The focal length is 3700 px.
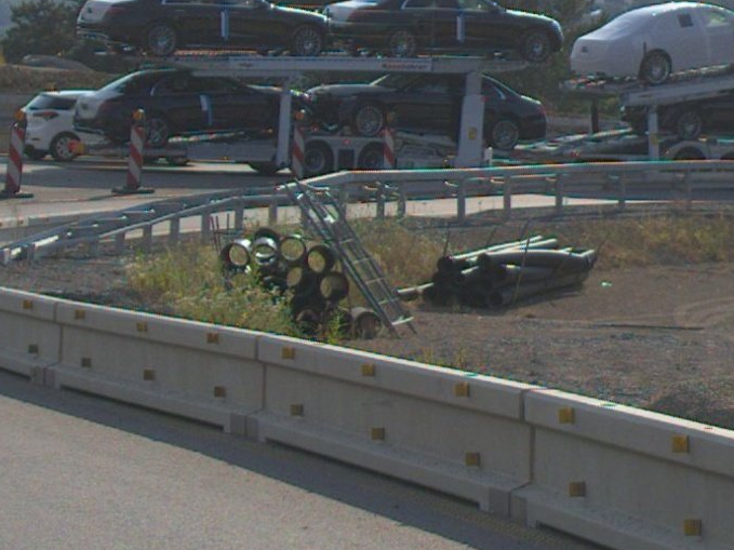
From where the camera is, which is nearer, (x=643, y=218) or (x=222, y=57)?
(x=643, y=218)

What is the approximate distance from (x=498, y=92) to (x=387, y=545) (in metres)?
62.9

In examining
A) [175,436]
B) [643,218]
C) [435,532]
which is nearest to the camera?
[435,532]

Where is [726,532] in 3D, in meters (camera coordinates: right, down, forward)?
(1.17, 0.83, 12.02)

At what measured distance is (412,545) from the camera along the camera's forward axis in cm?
1353

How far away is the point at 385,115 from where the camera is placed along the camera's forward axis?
7539 cm

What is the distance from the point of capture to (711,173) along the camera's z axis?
6889cm

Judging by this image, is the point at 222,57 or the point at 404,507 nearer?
the point at 404,507

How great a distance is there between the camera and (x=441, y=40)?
7583cm

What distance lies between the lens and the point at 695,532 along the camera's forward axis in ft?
41.4

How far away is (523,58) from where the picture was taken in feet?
251

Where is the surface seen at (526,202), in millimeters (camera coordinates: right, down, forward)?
(2826, -1276, 65311)

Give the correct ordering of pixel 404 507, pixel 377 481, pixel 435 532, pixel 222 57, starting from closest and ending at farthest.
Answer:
1. pixel 435 532
2. pixel 404 507
3. pixel 377 481
4. pixel 222 57

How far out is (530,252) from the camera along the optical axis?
2101 inches

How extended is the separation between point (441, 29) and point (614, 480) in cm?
6238

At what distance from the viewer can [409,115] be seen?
248ft

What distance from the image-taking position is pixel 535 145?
7688 centimetres

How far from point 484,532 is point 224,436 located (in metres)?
4.63

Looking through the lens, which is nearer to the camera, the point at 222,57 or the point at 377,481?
the point at 377,481

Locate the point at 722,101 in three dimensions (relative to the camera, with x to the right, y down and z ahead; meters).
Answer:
(7.61, -3.68, 79.03)

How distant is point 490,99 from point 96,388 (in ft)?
181

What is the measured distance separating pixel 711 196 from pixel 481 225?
5.98 metres

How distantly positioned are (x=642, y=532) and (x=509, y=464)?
77.4 inches
